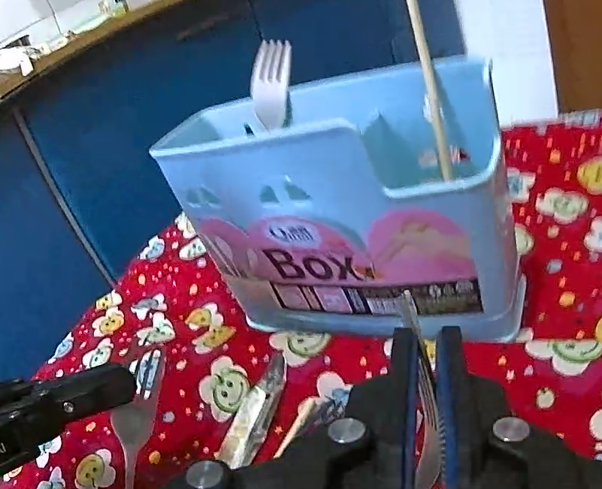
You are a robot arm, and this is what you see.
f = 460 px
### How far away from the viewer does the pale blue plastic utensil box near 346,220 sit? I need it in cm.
The distance from the camera to the pale blue plastic utensil box near 346,220 is 21.3 cm.

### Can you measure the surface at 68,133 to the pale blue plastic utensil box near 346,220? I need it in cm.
The distance separating the surface at 68,133 and the pale blue plastic utensil box near 346,220 is roughly 57.7 cm.

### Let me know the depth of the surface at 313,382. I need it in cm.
Looking through the camera, the surface at 313,382 is about 24.9 cm away.

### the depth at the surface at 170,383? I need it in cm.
In this image, the depth of the surface at 170,383 is roughly 29.2 cm.

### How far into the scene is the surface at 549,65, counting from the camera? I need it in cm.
The surface at 549,65 appears at a camera distance of 118.6 cm.

